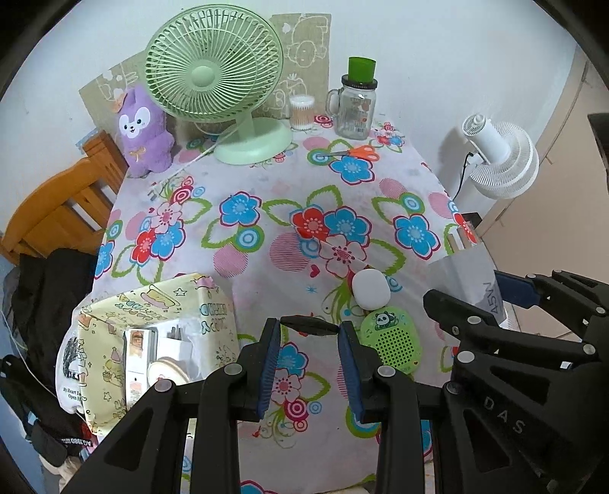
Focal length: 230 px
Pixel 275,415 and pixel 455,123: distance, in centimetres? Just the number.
93.5
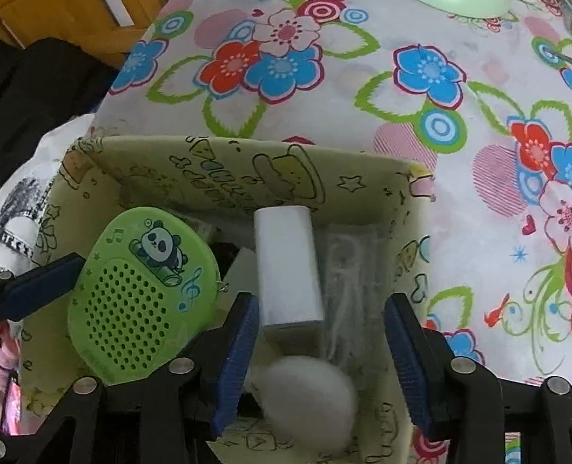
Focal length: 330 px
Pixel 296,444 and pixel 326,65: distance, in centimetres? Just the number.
29.4
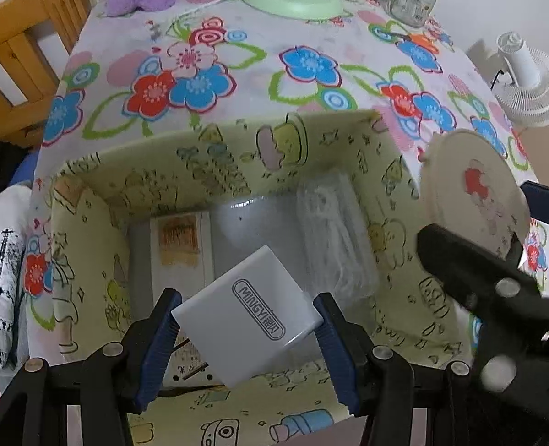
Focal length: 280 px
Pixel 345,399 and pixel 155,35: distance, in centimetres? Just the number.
42.6
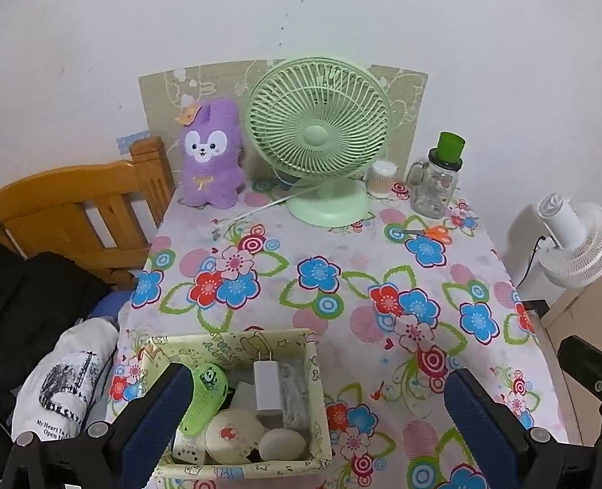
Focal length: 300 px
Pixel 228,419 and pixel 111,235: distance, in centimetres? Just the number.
69.0
